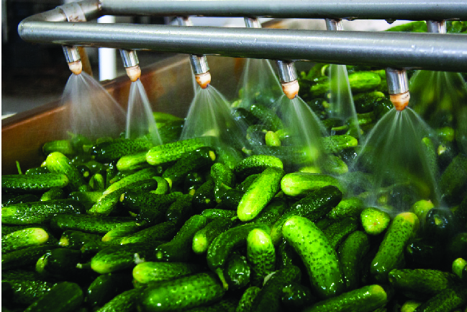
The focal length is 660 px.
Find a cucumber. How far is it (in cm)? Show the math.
Pixel: (315, 256)
Opposite edges: (292, 216), (337, 294)
Apparent span = √((337 − 292)² + (294 − 216)²) = 90 px
Physical span ≈ 10.5 cm
Distance = focal length × physical span / apparent span = 660 × 10.5 / 90 = 77.0 cm
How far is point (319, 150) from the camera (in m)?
0.976
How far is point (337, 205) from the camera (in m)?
0.878
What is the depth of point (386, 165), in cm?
90.1
